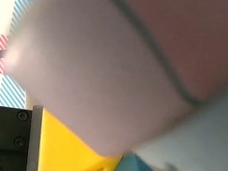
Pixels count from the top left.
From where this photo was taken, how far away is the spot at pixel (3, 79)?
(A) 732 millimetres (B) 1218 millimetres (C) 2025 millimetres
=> (A) 732 millimetres
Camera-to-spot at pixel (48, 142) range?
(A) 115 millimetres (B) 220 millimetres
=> (A) 115 millimetres
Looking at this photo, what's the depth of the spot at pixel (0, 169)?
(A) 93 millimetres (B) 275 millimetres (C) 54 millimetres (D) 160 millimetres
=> (D) 160 millimetres
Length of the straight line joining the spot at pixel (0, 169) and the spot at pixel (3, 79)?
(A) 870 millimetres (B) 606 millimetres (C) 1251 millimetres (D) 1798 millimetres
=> (B) 606 millimetres
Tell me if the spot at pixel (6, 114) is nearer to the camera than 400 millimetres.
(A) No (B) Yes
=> (B) Yes
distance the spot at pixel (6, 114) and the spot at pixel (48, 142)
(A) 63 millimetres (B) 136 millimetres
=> (A) 63 millimetres
